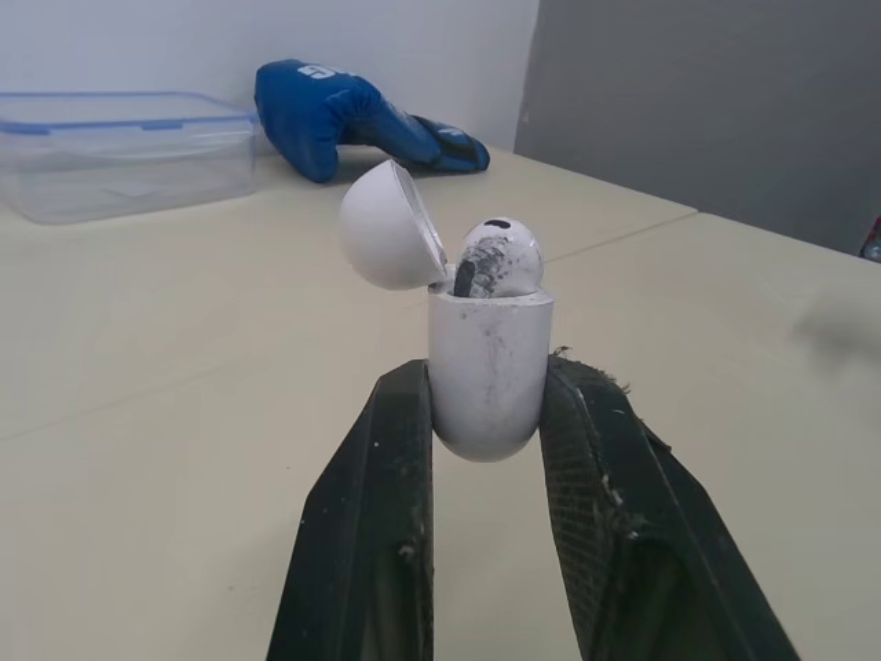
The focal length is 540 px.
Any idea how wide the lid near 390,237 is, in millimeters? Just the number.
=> 14
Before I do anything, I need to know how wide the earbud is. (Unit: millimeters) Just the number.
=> 12
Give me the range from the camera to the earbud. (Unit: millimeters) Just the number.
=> 82
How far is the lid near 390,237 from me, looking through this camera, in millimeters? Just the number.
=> 81
